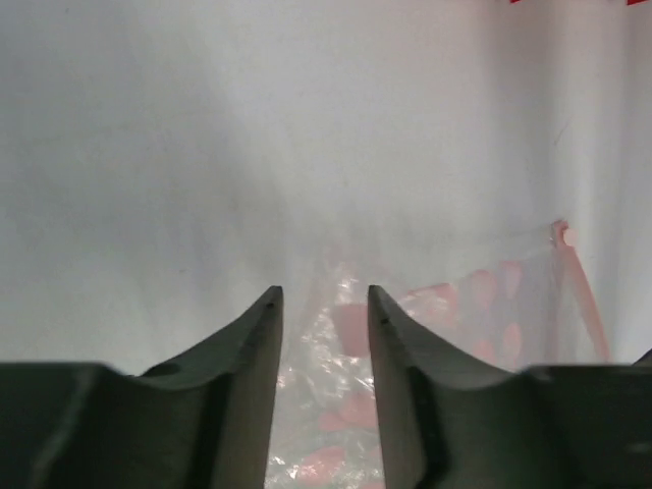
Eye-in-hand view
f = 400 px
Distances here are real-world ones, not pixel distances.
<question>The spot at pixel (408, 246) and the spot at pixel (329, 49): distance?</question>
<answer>Close to 12.7 cm.</answer>
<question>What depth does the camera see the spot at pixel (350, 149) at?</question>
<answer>I'd say 23.0 cm.</answer>
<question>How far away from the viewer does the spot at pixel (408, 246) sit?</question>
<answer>26.3 cm from the camera.</answer>
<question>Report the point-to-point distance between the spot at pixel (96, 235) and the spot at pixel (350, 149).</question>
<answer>My estimate is 13.7 cm.</answer>
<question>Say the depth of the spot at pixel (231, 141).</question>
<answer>Roughly 19.5 cm from the viewpoint.</answer>
